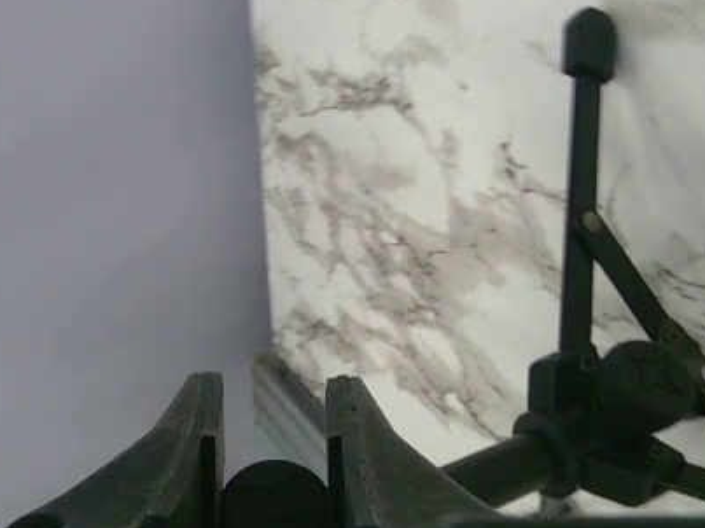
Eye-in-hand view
* **camera range to the surface at (450, 125) (centimeters):** 29.6
* **camera range to the surface at (284, 457) (centimeters):** 58.5
* **camera range to the surface at (23, 402) (centimeters):** 51.1
* **camera range to the surface at (562, 173) (centimeters):** 24.6
* **camera range to the surface at (83, 152) (centimeters):** 46.9
* **camera range to the surface at (418, 378) (centimeters):** 36.1
